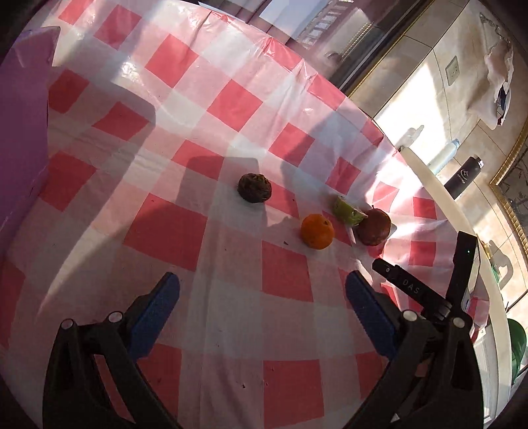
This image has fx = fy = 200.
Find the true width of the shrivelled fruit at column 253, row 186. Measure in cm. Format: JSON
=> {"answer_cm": 3.9}
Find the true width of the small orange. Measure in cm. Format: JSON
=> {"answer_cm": 3.9}
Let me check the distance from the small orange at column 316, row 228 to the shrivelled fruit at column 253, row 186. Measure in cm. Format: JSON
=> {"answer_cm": 8.3}
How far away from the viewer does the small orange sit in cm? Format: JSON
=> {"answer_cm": 22.3}
